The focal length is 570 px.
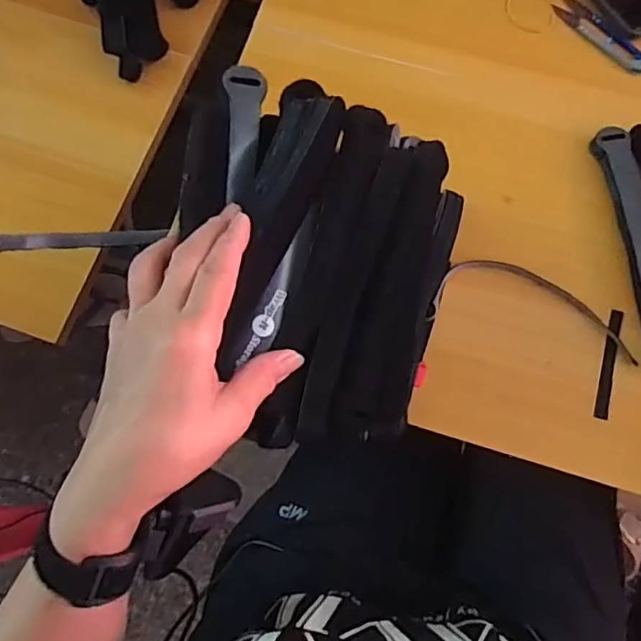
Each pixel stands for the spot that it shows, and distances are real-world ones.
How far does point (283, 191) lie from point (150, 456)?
16.2 cm

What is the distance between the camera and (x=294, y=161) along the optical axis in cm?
34.1

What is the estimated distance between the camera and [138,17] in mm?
541

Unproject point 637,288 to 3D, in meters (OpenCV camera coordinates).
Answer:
(0.249, -0.027, 0.423)

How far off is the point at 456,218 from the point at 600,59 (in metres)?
0.206

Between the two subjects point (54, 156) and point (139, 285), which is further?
point (54, 156)

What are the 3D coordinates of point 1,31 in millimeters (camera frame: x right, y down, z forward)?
(-334, -310, 617)

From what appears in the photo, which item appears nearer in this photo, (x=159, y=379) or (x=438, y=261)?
(x=159, y=379)

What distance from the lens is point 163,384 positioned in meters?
0.293

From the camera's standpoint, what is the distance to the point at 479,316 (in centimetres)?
44.9

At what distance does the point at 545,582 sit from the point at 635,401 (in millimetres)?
163

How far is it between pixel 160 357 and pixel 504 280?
27.8 centimetres

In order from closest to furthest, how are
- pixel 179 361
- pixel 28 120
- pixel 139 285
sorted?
pixel 179 361 < pixel 139 285 < pixel 28 120

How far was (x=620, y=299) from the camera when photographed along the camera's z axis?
43.1 centimetres

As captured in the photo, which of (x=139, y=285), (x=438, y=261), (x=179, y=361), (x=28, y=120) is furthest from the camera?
(x=28, y=120)

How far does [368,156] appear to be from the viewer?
36.5 cm

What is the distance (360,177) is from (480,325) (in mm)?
165

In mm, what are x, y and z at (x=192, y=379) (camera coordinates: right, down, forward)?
(-62, 28, 296)

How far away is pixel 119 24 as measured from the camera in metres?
0.535

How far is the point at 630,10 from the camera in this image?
1.906 feet

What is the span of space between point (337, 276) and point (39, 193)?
0.476 m

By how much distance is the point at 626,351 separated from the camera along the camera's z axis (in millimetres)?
422
